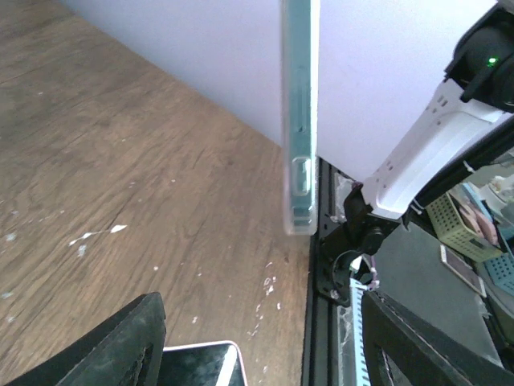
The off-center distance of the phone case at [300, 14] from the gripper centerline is 1.1 cm to the right.
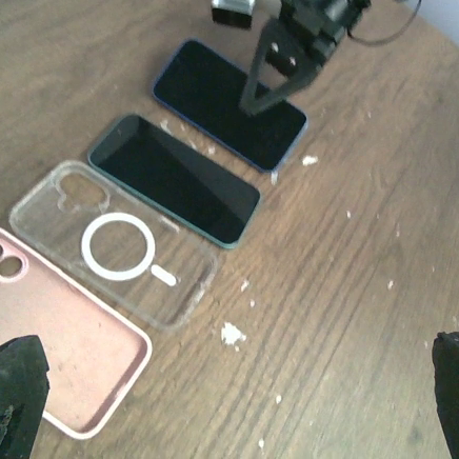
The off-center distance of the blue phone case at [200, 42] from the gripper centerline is 4.1 cm to the left.
